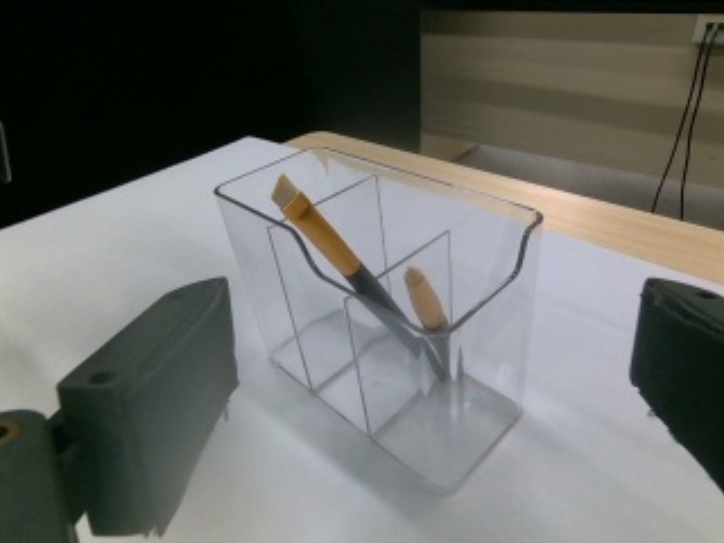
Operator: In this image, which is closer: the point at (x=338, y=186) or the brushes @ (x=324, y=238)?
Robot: Pretty sure it's the brushes @ (x=324, y=238).
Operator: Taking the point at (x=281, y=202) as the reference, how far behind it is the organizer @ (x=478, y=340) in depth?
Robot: The organizer @ (x=478, y=340) is farther by 0.030 m.
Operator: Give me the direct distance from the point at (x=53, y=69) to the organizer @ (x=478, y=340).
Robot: Just about 0.778 m.
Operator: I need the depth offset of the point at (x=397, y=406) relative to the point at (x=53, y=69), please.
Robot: Depth difference is -0.522 m.
